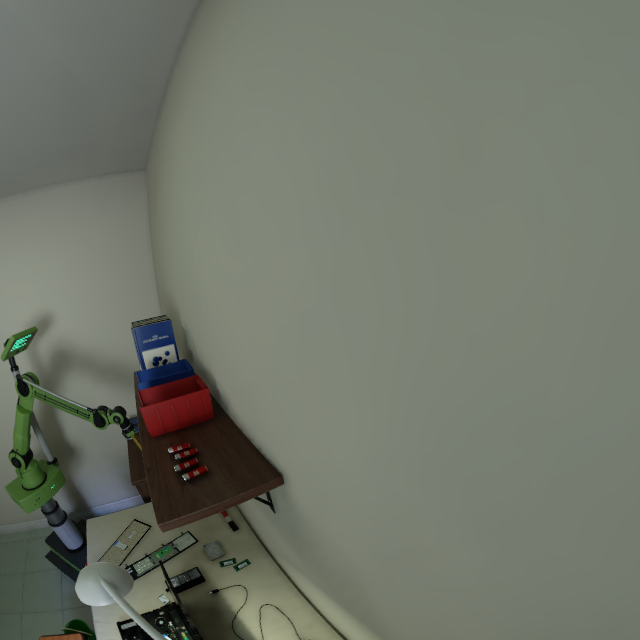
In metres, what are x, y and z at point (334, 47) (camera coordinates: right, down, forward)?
(0.012, -0.232, 0.178)

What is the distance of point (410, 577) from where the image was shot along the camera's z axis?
0.242 m

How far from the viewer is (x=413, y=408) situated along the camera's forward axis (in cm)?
20.6

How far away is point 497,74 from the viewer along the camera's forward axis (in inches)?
3.88

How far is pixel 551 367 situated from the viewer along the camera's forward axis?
119mm

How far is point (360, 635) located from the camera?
0.427 m

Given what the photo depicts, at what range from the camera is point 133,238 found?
68.90 inches

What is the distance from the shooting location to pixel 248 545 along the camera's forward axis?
0.924 m

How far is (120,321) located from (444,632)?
2.245m

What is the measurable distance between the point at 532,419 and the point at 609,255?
0.096 m

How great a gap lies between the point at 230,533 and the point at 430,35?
1450 mm

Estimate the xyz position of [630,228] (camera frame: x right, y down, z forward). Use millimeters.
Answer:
(134, -39, 73)

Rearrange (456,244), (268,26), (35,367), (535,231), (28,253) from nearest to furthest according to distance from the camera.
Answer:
1. (535,231)
2. (456,244)
3. (268,26)
4. (28,253)
5. (35,367)

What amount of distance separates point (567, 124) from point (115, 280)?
2247 mm

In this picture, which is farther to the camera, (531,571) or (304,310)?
(304,310)

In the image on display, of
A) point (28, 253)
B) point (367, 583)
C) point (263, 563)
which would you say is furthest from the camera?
point (28, 253)

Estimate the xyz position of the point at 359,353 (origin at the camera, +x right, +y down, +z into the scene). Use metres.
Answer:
(0.033, 0.028, 0.245)

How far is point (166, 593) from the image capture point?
25.36 inches

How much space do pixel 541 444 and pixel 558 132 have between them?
164mm

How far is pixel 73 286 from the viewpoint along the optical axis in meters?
1.532

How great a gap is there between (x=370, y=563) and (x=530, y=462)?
0.308 m

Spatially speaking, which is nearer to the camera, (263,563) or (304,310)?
(304,310)

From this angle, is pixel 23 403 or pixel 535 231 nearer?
pixel 535 231
